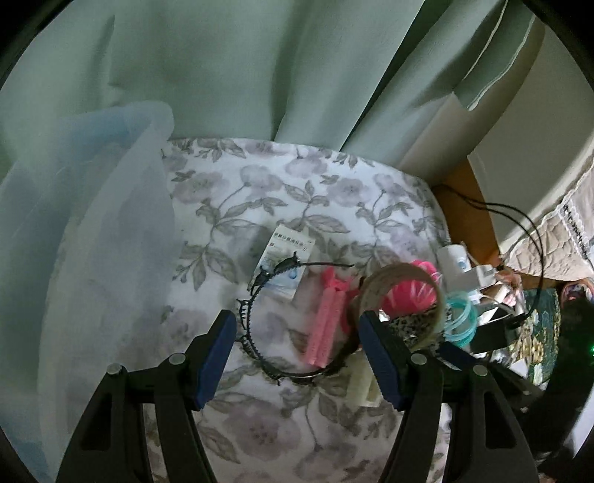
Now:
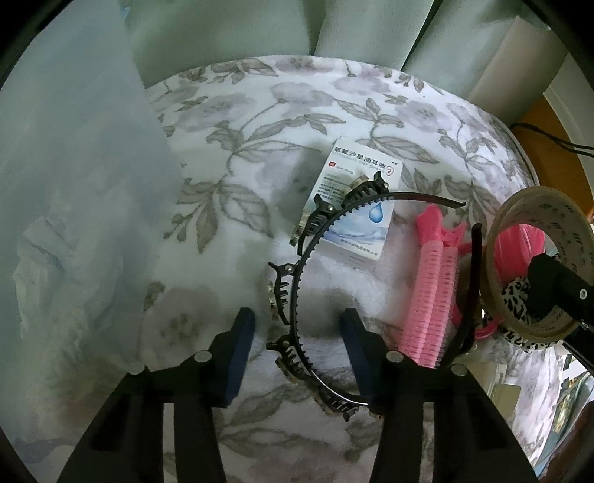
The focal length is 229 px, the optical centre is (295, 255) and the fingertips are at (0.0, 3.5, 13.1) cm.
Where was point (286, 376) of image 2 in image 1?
[245, 355]
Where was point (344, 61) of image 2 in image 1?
[295, 147]
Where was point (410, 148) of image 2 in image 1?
[329, 223]
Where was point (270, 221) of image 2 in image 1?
[236, 275]
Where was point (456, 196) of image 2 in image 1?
[358, 255]
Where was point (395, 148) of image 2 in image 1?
[318, 224]
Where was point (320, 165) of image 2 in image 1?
[266, 239]
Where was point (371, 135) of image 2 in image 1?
[303, 215]
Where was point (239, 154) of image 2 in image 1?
[218, 227]
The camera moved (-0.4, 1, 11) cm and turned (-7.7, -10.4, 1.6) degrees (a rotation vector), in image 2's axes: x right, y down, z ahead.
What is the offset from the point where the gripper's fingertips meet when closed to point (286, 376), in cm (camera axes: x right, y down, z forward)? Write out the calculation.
In image 1: (245, 355)
Lens distortion: too large to triangulate
Depth by eye ≈ 9.4 cm
Right of the camera ≈ -0.4 cm
Down from the camera ≈ 5.5 cm
From the fingertips = (right, down, depth) − fingertips = (-0.4, 5.5, 9.4) − (0.0, 3.5, 13.1) = (-0.4, 2.0, -3.7) cm
Between the fingers? maybe
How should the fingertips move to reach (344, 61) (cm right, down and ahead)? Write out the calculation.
In image 1: (295, 147)
Lens distortion: too large to triangulate
Depth by eye ≈ 18.6 cm
Right of the camera ≈ 5.5 cm
Down from the camera ≈ -22.1 cm
From the fingertips = (right, down, depth) − fingertips = (5.5, -22.1, 18.6) − (0.0, 3.5, 13.1) = (5.5, -25.6, 5.5) cm
Between the fingers? no
